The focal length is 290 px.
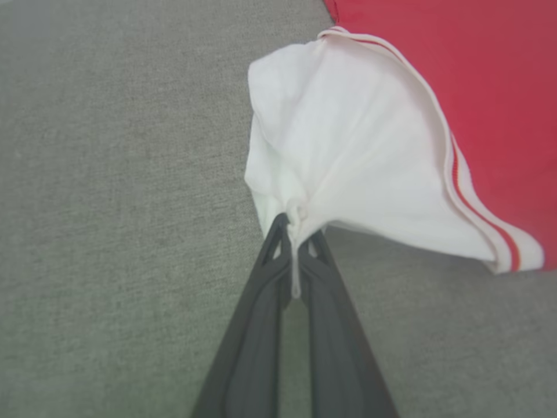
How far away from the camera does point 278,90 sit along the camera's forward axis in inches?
5.82

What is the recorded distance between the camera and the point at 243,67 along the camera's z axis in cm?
17.9

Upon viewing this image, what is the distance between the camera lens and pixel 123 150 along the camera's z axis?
16.0cm

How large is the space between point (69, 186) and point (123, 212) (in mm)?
38

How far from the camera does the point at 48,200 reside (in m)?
0.152

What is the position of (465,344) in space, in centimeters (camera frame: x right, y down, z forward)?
(7.5, 5.5, 10.7)

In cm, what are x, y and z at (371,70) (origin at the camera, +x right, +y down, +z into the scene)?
(5.1, -7.7, 15.0)

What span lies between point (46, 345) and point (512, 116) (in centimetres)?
25.0

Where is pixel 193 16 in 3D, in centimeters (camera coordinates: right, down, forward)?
(-6.5, -14.8, 21.8)

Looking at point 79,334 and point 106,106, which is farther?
point 106,106

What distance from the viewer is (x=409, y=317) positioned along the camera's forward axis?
0.112 metres

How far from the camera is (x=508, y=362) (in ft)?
0.337

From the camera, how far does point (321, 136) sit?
129mm

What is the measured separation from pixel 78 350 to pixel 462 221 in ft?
0.553

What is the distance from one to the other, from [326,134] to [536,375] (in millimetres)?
133

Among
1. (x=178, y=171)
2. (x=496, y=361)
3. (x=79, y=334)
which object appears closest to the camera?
(x=496, y=361)

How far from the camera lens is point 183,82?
0.179 metres

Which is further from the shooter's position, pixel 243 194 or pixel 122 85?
pixel 122 85

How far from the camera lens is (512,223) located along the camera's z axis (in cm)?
11.6

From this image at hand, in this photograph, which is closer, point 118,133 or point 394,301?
point 394,301

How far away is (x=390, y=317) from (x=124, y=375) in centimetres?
10.7

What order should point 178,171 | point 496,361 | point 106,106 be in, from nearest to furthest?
point 496,361 < point 178,171 < point 106,106

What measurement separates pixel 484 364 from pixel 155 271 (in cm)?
14.1
